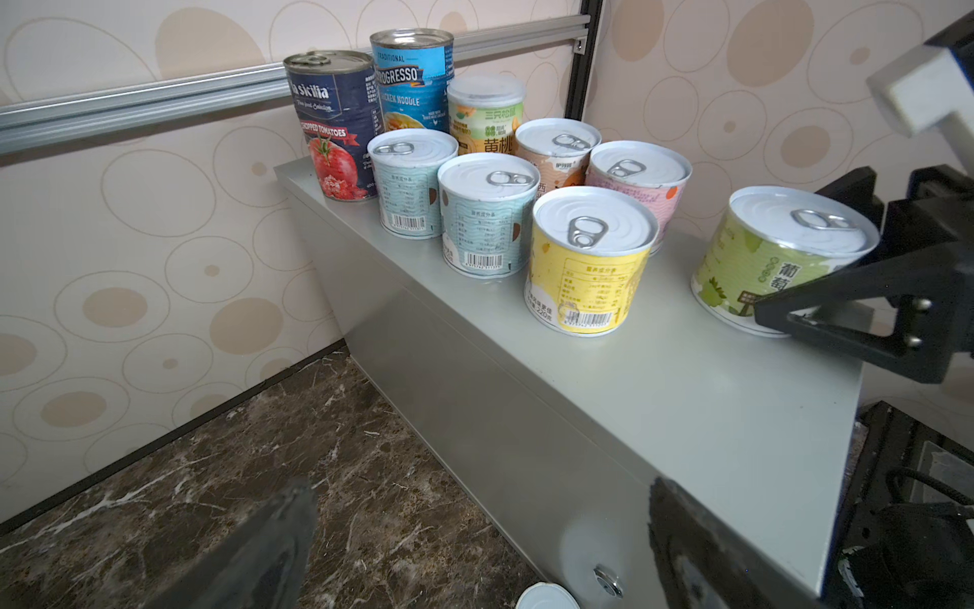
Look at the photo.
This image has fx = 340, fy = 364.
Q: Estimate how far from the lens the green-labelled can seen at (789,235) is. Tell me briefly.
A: About 0.193 m from the camera.
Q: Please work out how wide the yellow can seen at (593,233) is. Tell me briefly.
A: 0.067 m, roughly.
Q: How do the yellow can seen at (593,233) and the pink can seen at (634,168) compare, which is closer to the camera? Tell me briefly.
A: I'd say the yellow can.
